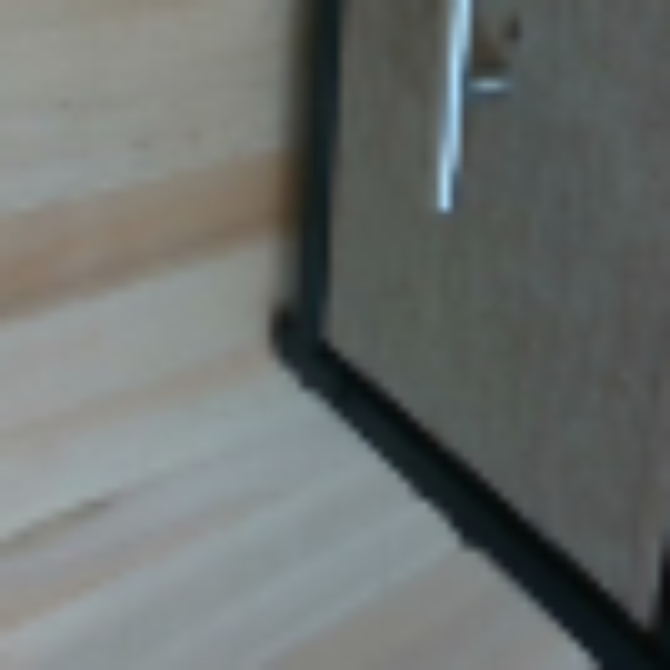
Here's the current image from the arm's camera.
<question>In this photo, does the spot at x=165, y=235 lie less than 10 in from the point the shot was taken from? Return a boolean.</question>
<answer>False</answer>
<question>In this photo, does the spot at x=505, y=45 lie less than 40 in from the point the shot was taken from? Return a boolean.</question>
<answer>True</answer>
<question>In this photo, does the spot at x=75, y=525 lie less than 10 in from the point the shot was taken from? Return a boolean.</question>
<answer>False</answer>
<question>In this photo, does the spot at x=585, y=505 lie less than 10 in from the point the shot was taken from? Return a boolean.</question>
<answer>False</answer>
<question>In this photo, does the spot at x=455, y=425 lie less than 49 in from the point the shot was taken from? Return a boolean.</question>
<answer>True</answer>
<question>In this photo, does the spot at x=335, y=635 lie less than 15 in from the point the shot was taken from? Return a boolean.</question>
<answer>False</answer>
